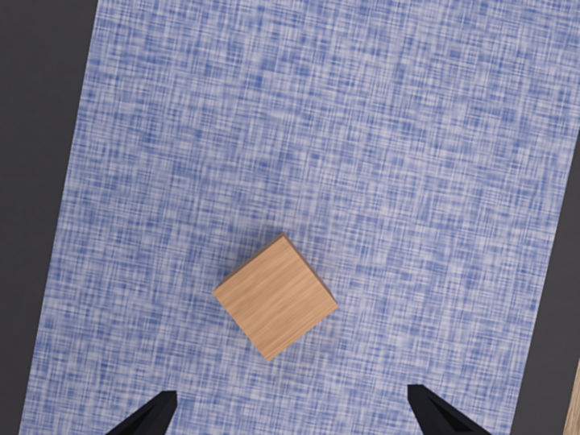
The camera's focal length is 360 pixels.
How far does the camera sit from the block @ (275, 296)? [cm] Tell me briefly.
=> Maybe 19.4 cm.
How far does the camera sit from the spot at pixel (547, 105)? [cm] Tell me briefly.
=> Maybe 22.9 cm.
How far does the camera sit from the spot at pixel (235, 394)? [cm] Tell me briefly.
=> Maybe 23.3 cm.
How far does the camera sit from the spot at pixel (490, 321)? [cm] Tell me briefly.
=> Maybe 23.4 cm.
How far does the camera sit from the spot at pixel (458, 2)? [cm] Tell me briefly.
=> Maybe 22.6 cm.
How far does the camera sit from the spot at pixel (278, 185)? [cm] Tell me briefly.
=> Maybe 22.9 cm.
